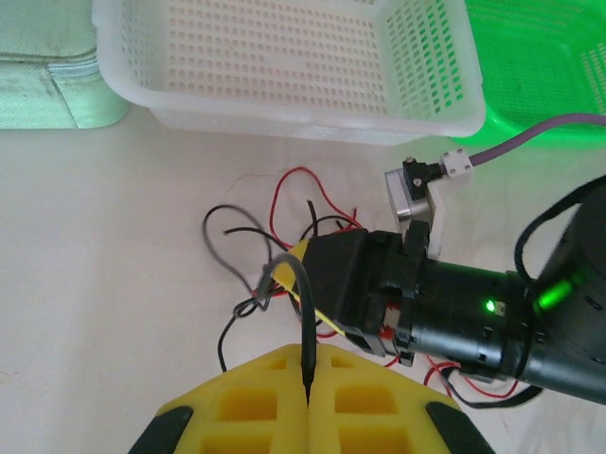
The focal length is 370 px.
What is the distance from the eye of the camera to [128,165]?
0.347 m

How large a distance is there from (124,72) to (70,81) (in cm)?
4.9

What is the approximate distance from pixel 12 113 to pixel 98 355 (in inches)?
8.17

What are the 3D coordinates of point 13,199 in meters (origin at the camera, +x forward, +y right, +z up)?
(0.310, -0.244, 0.023)

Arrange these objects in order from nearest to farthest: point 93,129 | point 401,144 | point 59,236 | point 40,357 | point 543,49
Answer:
point 40,357, point 59,236, point 93,129, point 401,144, point 543,49

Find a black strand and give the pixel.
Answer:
(308, 317)

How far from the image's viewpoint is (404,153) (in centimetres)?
45.6

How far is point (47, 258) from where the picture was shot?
307mm

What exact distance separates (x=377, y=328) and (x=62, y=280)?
26.5 cm

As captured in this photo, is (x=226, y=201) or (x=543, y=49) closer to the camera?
(x=226, y=201)

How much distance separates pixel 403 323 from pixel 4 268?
1.020ft

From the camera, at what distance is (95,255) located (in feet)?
1.047

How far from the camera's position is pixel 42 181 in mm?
320

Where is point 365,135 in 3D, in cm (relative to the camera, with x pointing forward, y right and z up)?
(38.8, 6.4, 9.4)

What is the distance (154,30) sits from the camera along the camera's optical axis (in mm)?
367

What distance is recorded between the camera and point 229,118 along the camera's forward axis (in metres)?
0.318

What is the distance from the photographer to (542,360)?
0.572 feet

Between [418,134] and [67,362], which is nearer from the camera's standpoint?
[67,362]
